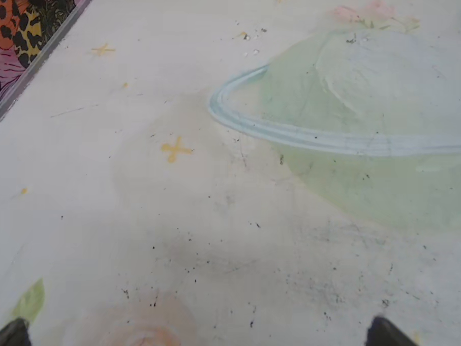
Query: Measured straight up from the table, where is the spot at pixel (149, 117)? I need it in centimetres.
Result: Its height is 0.0 centimeters.
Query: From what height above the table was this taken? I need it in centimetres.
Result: The camera is at 21.0 centimeters.
